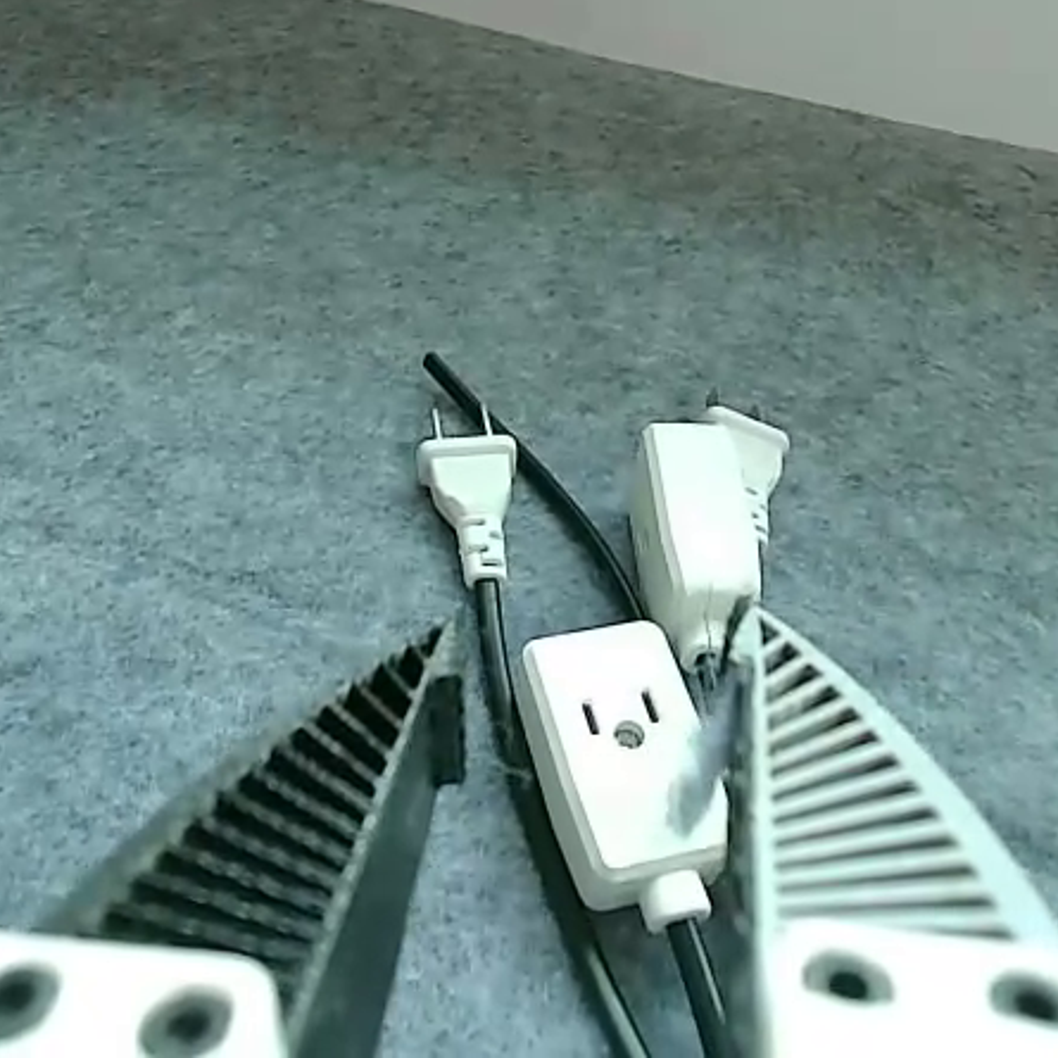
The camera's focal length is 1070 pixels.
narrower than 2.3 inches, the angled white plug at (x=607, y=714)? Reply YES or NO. YES
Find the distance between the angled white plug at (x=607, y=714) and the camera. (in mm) approx. 189 millimeters
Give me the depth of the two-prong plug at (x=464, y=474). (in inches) approx. 9.5 inches
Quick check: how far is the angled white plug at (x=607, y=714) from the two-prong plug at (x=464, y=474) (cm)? approx. 7.4 centimeters
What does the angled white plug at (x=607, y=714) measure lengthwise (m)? approx. 0.053 meters
